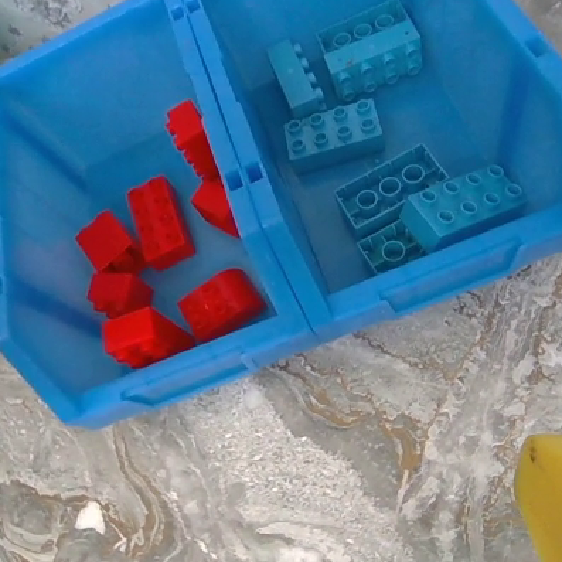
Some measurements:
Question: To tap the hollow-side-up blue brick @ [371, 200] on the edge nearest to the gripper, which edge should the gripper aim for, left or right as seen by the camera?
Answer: left

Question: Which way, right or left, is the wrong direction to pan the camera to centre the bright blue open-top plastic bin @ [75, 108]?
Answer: right

